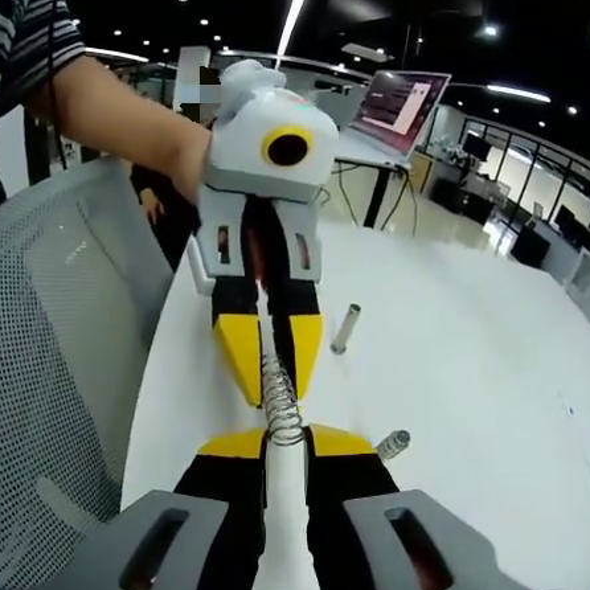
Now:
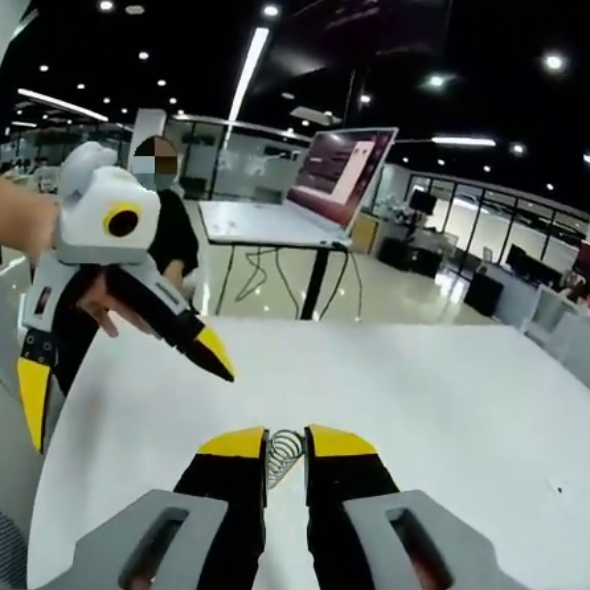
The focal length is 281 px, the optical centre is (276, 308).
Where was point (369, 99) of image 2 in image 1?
[423, 40]
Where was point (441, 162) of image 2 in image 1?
[496, 110]
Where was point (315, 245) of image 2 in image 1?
[379, 165]
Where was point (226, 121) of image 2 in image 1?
[274, 55]
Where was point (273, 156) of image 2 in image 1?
[324, 90]
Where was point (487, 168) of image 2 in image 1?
[542, 124]
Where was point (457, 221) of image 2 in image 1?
[510, 172]
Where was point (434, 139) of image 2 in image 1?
[489, 86]
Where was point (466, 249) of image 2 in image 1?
[517, 201]
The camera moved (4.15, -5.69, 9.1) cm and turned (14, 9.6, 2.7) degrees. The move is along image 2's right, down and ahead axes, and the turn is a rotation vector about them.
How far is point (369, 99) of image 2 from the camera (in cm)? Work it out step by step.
In image 1: (423, 40)
Lens distortion: too large to triangulate
Depth: about 355.2 cm
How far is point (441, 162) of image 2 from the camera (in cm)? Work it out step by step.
In image 1: (496, 110)
Lens distortion: too large to triangulate
Depth: about 464.4 cm
